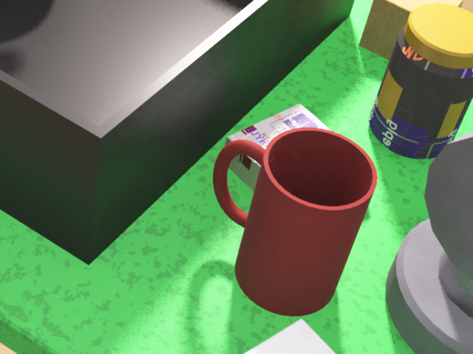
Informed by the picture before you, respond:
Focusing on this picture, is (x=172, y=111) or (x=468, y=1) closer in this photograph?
(x=172, y=111)

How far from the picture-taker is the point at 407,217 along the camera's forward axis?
0.74 metres

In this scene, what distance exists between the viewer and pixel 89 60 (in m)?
0.80

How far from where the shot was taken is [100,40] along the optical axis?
0.82 meters

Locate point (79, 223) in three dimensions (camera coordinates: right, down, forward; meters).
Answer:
(-0.103, 0.030, 0.632)

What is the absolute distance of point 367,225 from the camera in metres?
0.73

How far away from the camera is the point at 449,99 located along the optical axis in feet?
2.42

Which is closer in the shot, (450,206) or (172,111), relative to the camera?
(450,206)

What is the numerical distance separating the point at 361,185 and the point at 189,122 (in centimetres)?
13.7

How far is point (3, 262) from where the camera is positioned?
644 millimetres

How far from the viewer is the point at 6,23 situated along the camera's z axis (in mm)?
818

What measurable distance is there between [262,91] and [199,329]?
0.24 meters

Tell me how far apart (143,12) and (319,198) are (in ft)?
0.95

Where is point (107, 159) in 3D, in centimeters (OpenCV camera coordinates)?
(-8.0, -1.1, 59.4)

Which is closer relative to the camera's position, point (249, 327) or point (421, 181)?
point (249, 327)

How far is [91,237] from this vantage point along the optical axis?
634 mm

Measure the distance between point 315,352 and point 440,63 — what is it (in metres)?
0.26

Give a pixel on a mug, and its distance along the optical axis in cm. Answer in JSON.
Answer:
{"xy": [293, 230], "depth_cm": 59.4}
